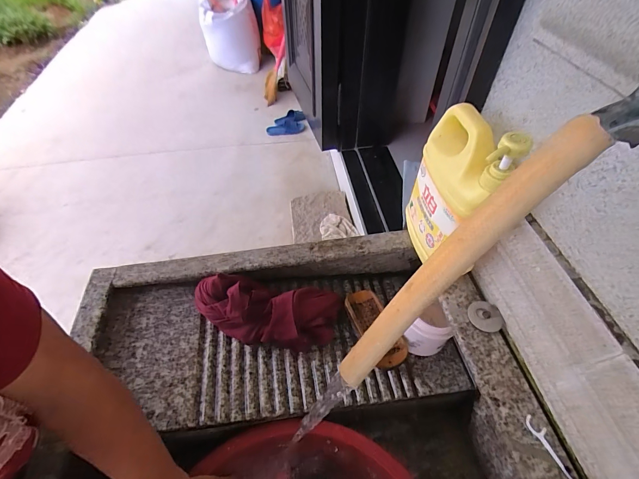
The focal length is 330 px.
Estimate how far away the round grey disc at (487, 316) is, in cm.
45.9
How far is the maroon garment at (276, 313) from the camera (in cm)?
50.4
